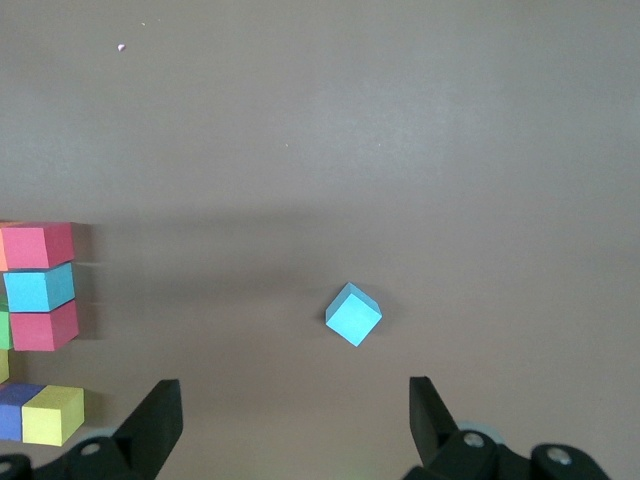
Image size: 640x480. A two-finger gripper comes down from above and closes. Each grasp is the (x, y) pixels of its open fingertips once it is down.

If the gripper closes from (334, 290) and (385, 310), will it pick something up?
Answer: Yes

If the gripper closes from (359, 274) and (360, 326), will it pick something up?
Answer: No

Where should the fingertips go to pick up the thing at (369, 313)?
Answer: [[332, 292], [373, 330]]

